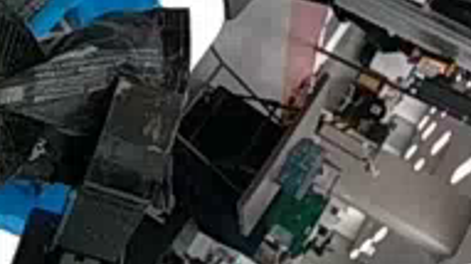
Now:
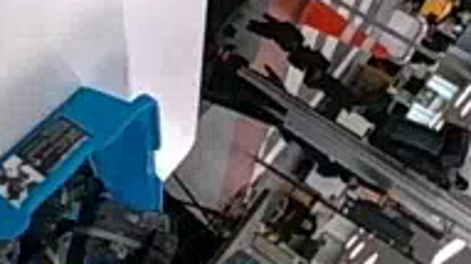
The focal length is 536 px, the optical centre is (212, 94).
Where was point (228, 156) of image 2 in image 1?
[287, 48]
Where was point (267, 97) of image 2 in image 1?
out of view
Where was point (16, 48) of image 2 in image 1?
out of view
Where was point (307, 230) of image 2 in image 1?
[375, 115]
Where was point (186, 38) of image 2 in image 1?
out of view
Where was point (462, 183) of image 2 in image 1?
out of view
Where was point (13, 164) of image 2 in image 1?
out of view
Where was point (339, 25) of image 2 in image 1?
out of view
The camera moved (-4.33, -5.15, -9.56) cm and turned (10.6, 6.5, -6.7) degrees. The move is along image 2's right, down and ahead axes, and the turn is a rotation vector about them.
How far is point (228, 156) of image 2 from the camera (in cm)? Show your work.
Match in image 1: (287, 48)
Lens distortion: small
With the camera's turn undone = (287, 48) rotated by (-10.6, -6.5, 6.7) degrees = (225, 153)
Disparity in x = 225 − 228 = -3 px, too small to triangulate
Estimated depth ≈ 505.0 cm
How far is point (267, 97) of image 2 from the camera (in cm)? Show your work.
Match in image 1: out of view, so can't triangulate
Estimated depth ≈ 215.9 cm
